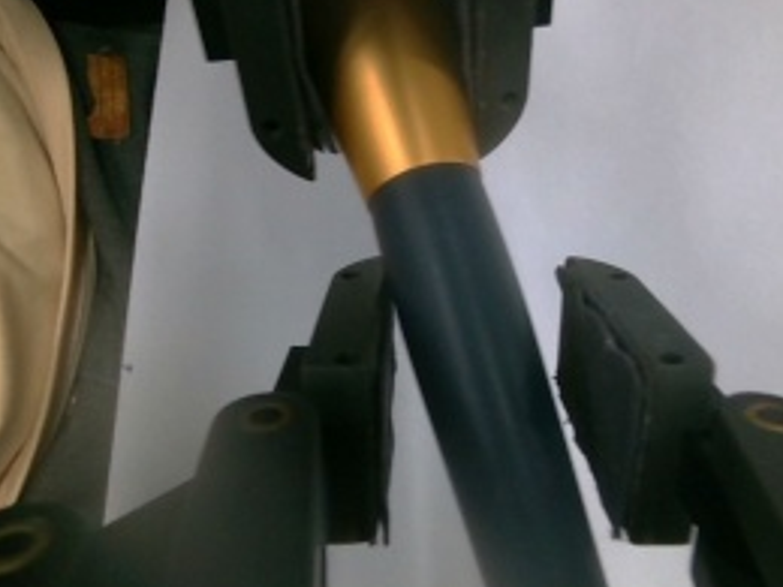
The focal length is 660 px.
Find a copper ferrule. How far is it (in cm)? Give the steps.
Position in the image: (380, 28)
Edge pixels: (312, 64), (447, 21)
Apparent size = sqrt((447 - 312)^2 + (64 - 21)^2) = 142 px
Physical size ≈ 2.1 cm
Distance from the camera = focal length * physical size / apparent size = 660 * 2.1 / 142 = 9.8 cm
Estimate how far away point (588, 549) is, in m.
0.075
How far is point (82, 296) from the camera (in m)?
0.293
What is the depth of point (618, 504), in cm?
7.3
